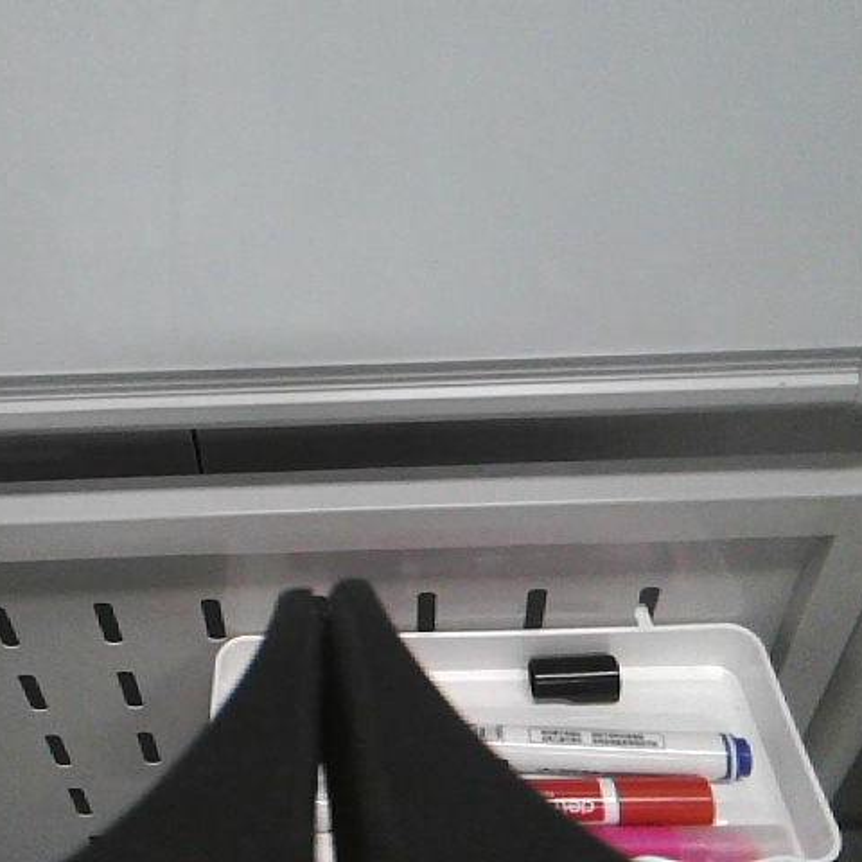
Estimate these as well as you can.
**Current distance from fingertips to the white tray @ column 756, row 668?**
25.5 cm.

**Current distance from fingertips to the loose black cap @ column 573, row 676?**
23.9 cm.

